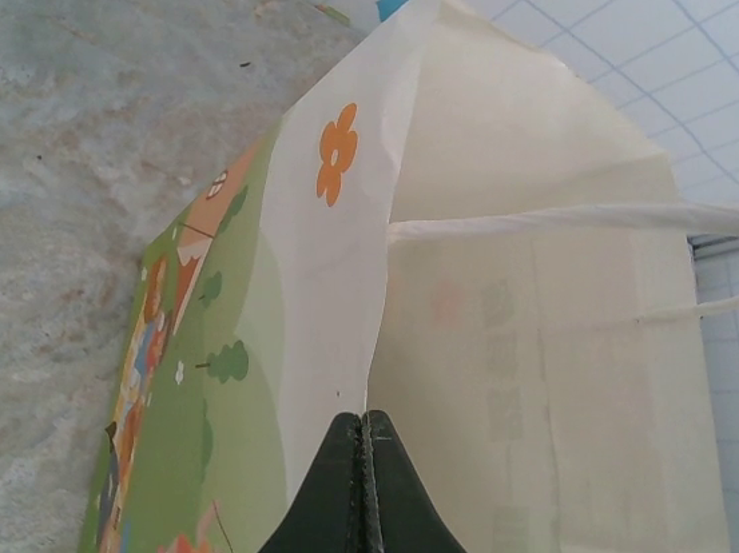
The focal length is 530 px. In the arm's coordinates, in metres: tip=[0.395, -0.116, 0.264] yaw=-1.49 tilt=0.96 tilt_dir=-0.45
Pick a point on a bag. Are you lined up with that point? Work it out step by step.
Bag: pixel (579, 493)
Where the gripper would land if lowered vertically: (282, 436)
Gap right in the image ≈ 0.130 m
Gap up in the image ≈ -0.024 m
Image right, in the arm's axes = (cos(yaw), sin(yaw)) = (cos(-1.49), sin(-1.49)) = (0.081, -0.997)
Image up, in the arm's axes = (-sin(yaw), cos(yaw)) = (0.997, 0.081)
Move = gap right * image right + gap up * image up = 0.130 * (0.081, -0.997) + (-0.024) * (0.997, 0.081) = (-0.013, -0.132) m
Goal = tip + move = (0.395, -0.116) + (-0.013, -0.132) = (0.382, -0.248) m
Length of the move = sqrt((-0.013)^2 + (-0.132)^2) = 0.133 m
Lined up (within 0.02 m)? 0.133 >= 0.02, so no
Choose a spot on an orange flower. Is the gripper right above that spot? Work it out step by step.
Orange flower: pixel (338, 142)
Where the gripper would land if lowered vertically: (282, 436)
Gap right in the image ≈ 0.000 m
Gap up in the image ≈ 0.064 m
Image right, in the arm's axes = (cos(yaw), sin(yaw)) = (cos(-1.49), sin(-1.49)) = (0.081, -0.997)
Image up, in the arm's axes = (-sin(yaw), cos(yaw)) = (0.997, 0.081)
Move = gap right * image right + gap up * image up = 0.000 * (0.081, -0.997) + 0.064 * (0.997, 0.081) = (0.064, 0.005) m
Goal = tip + move = (0.395, -0.116) + (0.064, 0.005) = (0.459, -0.111) m
Length of the move = sqrt(0.064^2 + 0.005^2) = 0.064 m
Lined up (within 0.02 m)? 0.064 >= 0.02, so no
